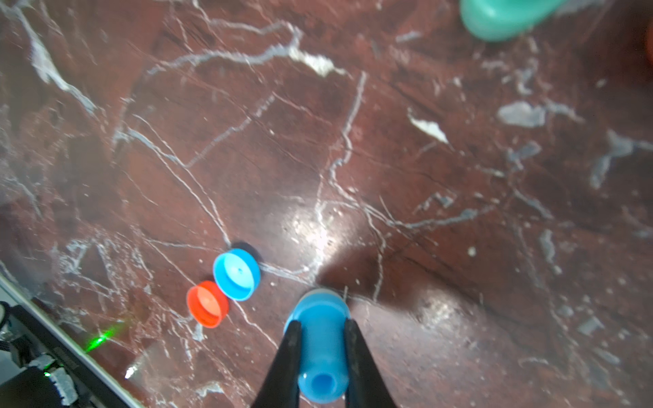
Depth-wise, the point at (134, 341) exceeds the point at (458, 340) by ten centimetres.
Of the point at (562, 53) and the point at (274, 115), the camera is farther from the point at (274, 115).
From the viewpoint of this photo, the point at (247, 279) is thirteen centimetres away.
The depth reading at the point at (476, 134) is eight centimetres.
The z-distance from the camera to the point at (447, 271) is nine centimetres.
